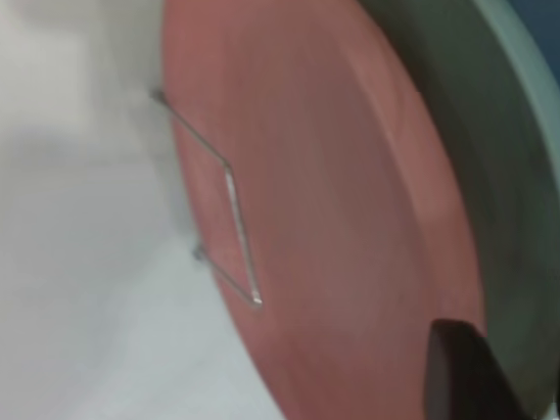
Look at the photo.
Prompt: Is the spot at pixel (x=31, y=58) set back farther from the camera than the spot at pixel (x=431, y=174)? True or false?
Response: true

Prompt: Distance of the spot at pixel (x=433, y=410) from the lens?
Response: It's roughly 11.8 cm from the lens.

Prompt: How much distance separates the camera from the spot at pixel (x=400, y=86)?
Response: It's about 15.2 cm away.

Prompt: Compute the depth of the spot at pixel (x=72, y=7) in camera coordinates.
Response: 28.1 cm from the camera.

Prompt: Tell me the distance from the viewpoint to the spot at pixel (x=78, y=95).
Response: 29.2 cm from the camera.

Prompt: Say the depth of the spot at pixel (x=22, y=358).
Response: I'd estimate 31.5 cm.

